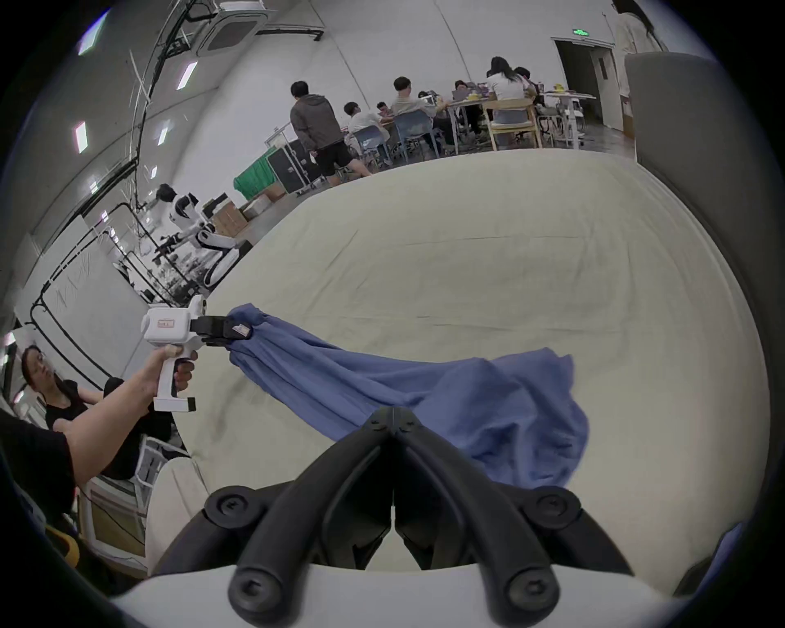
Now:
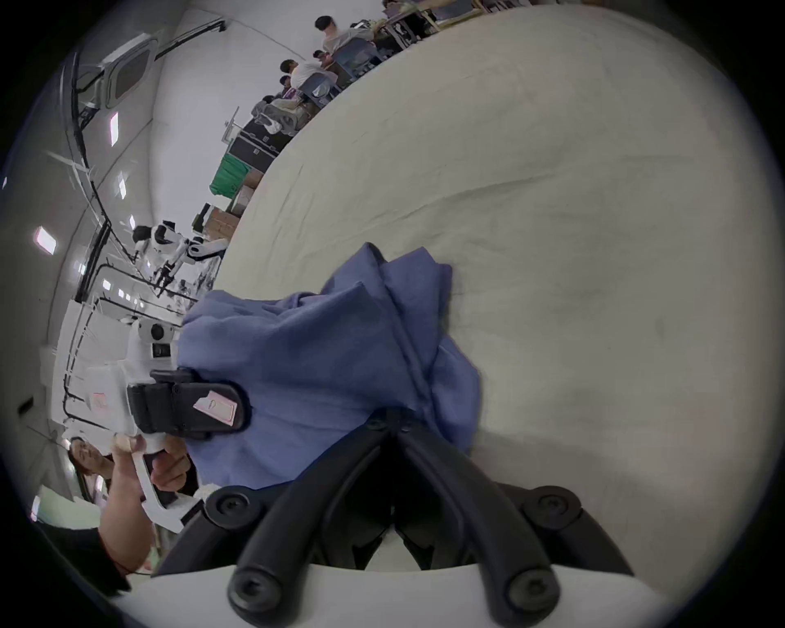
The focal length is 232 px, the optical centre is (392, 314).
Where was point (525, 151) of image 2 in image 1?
[505, 313]
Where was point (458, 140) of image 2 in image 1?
[476, 290]
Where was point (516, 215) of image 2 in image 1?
[489, 344]
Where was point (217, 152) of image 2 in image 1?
[255, 151]
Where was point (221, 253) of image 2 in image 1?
[225, 250]
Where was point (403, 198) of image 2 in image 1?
[438, 313]
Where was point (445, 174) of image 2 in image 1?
[464, 310]
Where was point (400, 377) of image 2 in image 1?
[432, 396]
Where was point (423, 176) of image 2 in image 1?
[452, 305]
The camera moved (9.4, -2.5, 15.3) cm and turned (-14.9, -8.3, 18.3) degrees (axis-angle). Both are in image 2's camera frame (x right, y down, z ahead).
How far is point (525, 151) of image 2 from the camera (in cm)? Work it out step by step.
In image 1: (505, 313)
Lens distortion: too large to triangulate
Depth ≈ 11.6 cm
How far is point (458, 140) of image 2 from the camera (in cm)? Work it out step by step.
In image 1: (476, 290)
Lens distortion: too large to triangulate
Depth ≈ 15.9 cm
